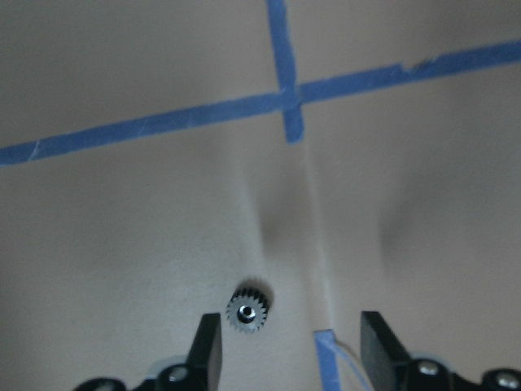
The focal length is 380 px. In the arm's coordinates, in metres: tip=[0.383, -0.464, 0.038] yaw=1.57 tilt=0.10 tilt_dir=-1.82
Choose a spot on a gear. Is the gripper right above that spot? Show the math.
Gear: at (247, 312)
Going straight down, the gripper lands at: (292, 293)
Offset right in the picture: about -0.025 m
Offset up in the picture: about -0.010 m
Picture right, in the arm's axes = (cos(yaw), sin(yaw)) = (cos(1.57), sin(1.57)) = (0.001, 1.000)
Picture up, in the arm's axes = (-sin(yaw), cos(yaw)) = (-1.000, 0.001)
Move = offset right * picture right + offset up * picture up = -0.025 * (0.001, 1.000) + (-0.010) * (-1.000, 0.001) = (0.010, -0.025) m
Goal = tip + move = (0.383, -0.464) + (0.010, -0.025) = (0.393, -0.489) m
Length of the move = sqrt(0.010^2 + (-0.025)^2) = 0.027 m
Lined up (within 0.02 m)? 0.027 >= 0.02, so no
